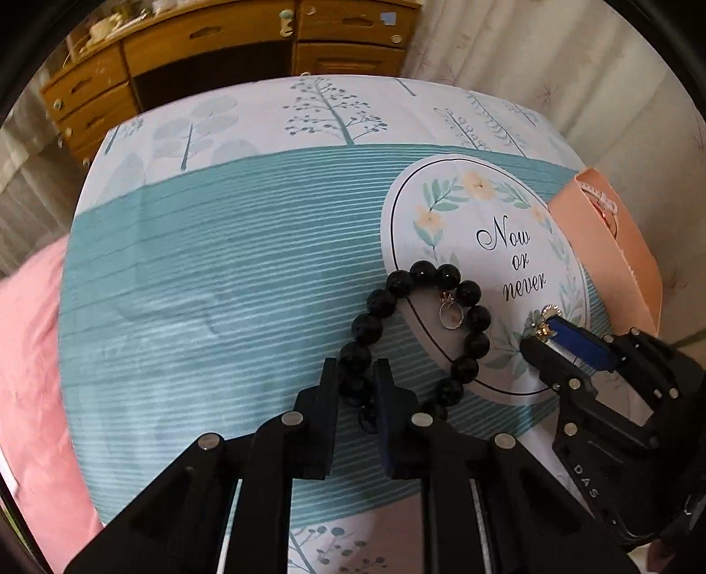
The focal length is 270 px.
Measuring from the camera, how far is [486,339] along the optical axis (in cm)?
13.7

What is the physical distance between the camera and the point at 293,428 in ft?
0.229

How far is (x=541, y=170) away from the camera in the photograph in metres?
0.231

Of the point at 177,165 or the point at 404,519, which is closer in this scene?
the point at 404,519

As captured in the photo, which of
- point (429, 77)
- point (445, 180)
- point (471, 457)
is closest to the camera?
point (471, 457)

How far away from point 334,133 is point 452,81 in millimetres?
557

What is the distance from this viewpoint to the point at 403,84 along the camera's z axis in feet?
0.778

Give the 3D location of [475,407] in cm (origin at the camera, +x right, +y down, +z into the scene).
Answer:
(7.0, 6.1, 13.4)

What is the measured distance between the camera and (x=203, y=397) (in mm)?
114

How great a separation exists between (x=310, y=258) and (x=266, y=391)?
0.074 metres

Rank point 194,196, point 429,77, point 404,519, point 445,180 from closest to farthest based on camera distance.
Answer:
1. point 404,519
2. point 194,196
3. point 445,180
4. point 429,77

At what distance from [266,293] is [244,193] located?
0.234 ft

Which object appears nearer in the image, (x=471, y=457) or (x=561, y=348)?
(x=471, y=457)

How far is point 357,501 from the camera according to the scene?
109 millimetres

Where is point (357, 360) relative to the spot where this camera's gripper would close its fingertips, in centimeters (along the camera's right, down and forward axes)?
(0.3, -0.6, -0.5)

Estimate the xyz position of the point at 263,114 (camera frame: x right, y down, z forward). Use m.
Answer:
(-0.075, -0.158, 0.184)

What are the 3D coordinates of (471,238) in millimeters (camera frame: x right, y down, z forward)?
(82, -42, 171)

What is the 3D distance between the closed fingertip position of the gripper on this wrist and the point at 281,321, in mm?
42

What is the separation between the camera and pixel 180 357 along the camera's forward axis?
0.118 m

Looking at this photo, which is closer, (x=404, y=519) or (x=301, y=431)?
(x=301, y=431)

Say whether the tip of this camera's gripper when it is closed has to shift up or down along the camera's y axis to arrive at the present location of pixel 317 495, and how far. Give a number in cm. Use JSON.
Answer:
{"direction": "down", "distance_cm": 6.1}

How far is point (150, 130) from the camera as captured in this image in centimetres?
16.5

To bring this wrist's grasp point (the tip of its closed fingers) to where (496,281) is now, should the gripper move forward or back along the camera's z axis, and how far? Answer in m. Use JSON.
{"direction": "forward", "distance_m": 0.033}

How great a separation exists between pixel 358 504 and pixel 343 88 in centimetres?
33.4

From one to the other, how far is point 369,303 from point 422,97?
0.254 meters

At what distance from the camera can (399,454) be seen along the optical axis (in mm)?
66

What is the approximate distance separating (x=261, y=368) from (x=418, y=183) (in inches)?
6.23
